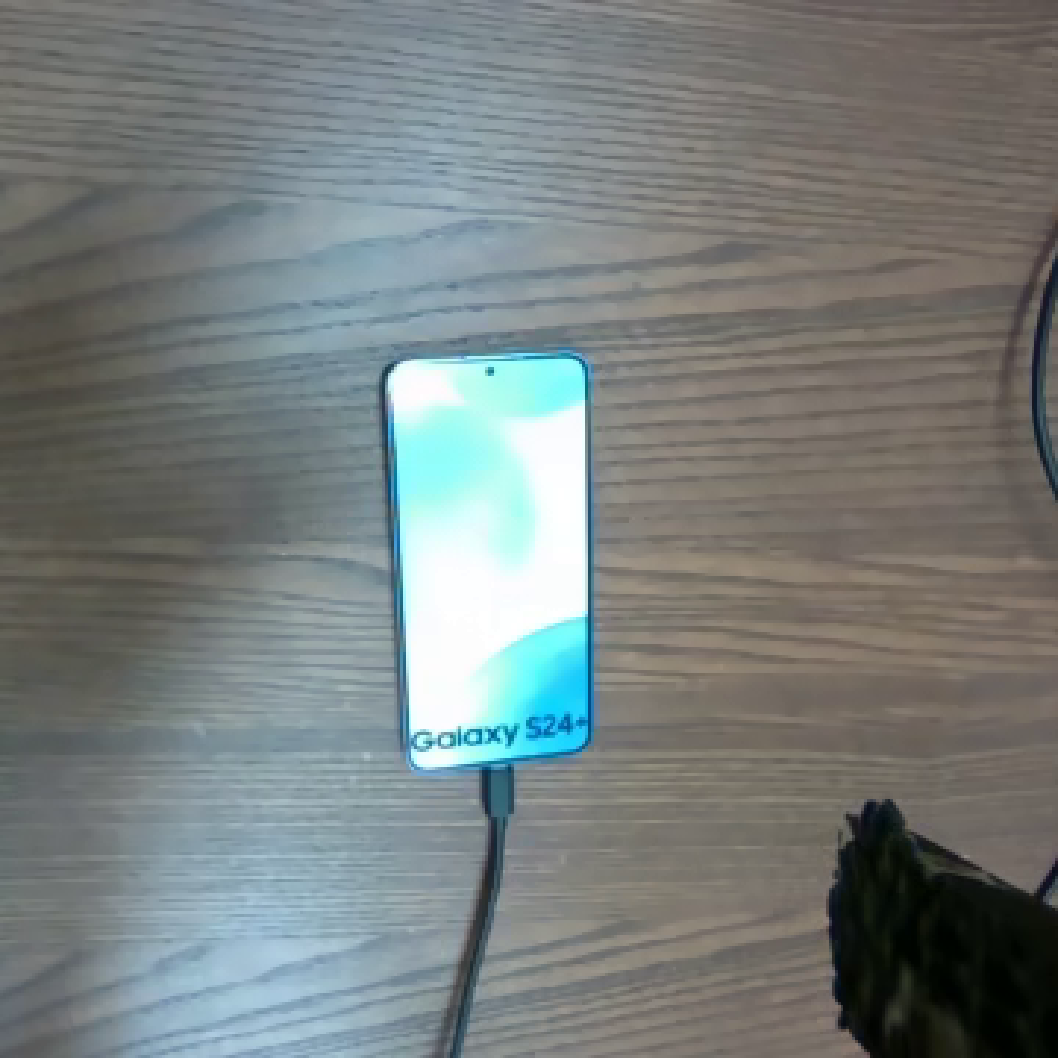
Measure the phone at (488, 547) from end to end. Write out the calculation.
Real size ≈ 15.5 cm
Edge pixels: (487, 357), (491, 762)
Size in pixels = √((491 - 487)² + (762 - 357)²) = 405 px
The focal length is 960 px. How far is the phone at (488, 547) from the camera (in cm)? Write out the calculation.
Depth = focal length × real size / size in pixels = 960 × 15.5 / 405 = 36.7 cm
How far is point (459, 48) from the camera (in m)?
0.326
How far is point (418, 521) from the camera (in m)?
0.349
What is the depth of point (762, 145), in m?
0.352
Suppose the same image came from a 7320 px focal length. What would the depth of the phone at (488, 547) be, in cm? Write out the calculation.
Depth = focal length × real size / size in pixels = 7320 × 15.5 / 405 = 280.1 cm
